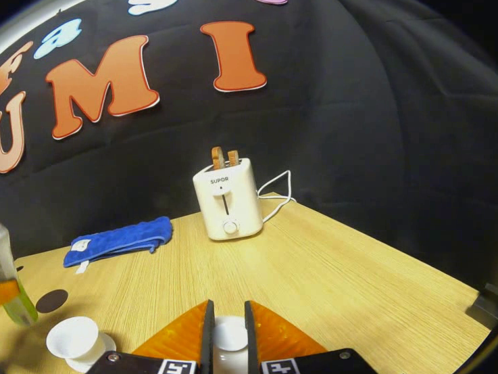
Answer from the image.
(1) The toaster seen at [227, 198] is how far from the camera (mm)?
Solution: Roughly 430 mm
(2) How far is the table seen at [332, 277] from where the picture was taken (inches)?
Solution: Roughly 10.3 in
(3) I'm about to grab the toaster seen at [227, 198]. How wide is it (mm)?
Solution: Roughly 122 mm
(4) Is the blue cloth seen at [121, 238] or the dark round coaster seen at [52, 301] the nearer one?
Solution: The dark round coaster
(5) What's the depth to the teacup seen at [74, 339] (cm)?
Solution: Roughly 14.9 cm
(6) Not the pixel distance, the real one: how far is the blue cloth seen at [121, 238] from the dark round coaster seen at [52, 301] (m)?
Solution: Roughly 0.293 m
